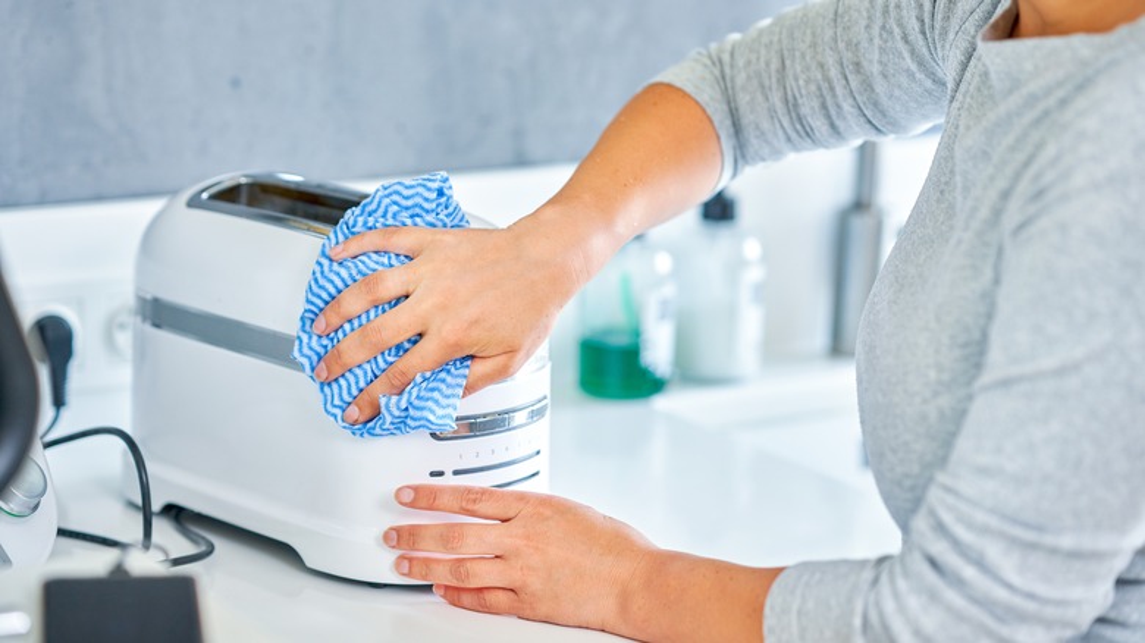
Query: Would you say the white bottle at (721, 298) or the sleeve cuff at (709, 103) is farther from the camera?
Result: the white bottle
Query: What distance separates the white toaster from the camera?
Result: 1.55 meters
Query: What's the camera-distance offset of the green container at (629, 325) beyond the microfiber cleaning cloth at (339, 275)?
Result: 0.54 meters
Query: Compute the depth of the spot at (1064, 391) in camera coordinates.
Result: 1.24 meters
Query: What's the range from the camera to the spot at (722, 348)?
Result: 2.08 meters
